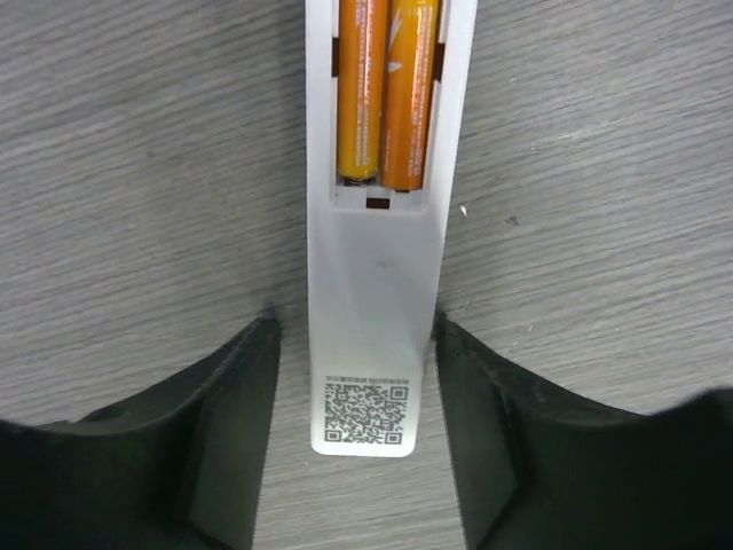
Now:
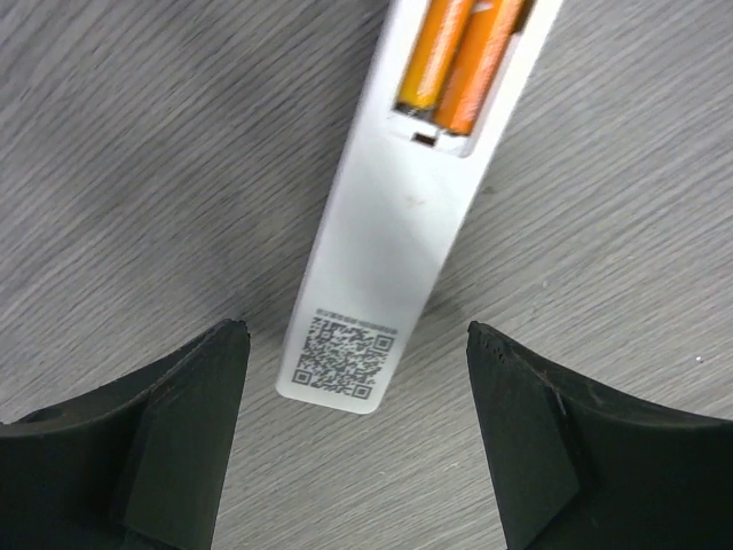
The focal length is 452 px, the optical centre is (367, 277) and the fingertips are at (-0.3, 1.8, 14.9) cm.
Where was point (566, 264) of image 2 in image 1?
[556, 316]
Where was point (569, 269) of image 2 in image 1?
[557, 322]
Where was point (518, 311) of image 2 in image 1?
[497, 346]
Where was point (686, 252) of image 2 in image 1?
[666, 341]
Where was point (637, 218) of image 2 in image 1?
[637, 294]
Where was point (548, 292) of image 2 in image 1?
[530, 337]
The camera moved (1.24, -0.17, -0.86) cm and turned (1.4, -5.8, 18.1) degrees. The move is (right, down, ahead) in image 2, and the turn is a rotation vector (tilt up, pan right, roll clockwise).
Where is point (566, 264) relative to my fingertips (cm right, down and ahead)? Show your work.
In image 1: (556, 316)
Lens distortion: small
Without the rotation = (556, 316) rotated by (-1.4, 5.8, -18.1) degrees = (617, 258)
Disparity in x = 617 − 566 = 51 px
Pixels from centre = 617 − 367 = 250 px
Depth = (focal length × move right − pixels from centre × move ahead) / disparity = (452 × 1.24 − 250 × (-0.86)) / 51 = (560.48 − (-215)) / 51 = 775.48 / 51 = 15.2 cm
Right of the camera = (x − centre x) × depth / focal length = (566 − 367) × 15.2 / 452 = 6.7 cm
Down from the camera = (y − centre y) × depth / focal length = (264 − 277) × 15.2 / 452 = -0.4 cm
From the fingertips = (right, down, depth) − fingertips = (6.7, -0.4, 15.2) − (-0.3, 1.8, 14.9) = (7.0, -2.2, 0.3) cm
Between the fingers? no
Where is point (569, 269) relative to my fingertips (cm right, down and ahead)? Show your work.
In image 1: (557, 322)
Lens distortion: small
Without the rotation = (557, 322) rotated by (-1.4, 5.8, -18.1) degrees = (620, 264)
Disparity in x = 620 − 569 = 51 px
Pixels from centre = 620 − 367 = 253 px
Depth = (focal length × move right − pixels from centre × move ahead) / disparity = (452 × 1.24 − 253 × (-0.86)) / 51 = (560.48 − (-217.58)) / 51 = 778.06 / 51 = 15.3 cm
Right of the camera = (x − centre x) × depth / focal length = (569 − 367) × 15.3 / 452 = 6.8 cm
Down from the camera = (y − centre y) × depth / focal length = (269 − 277) × 15.3 / 452 = -0.3 cm
From the fingertips = (right, down, depth) − fingertips = (6.8, -0.3, 15.3) − (-0.3, 1.8, 14.9) = (7.1, -2.1, 0.4) cm
Between the fingers? no
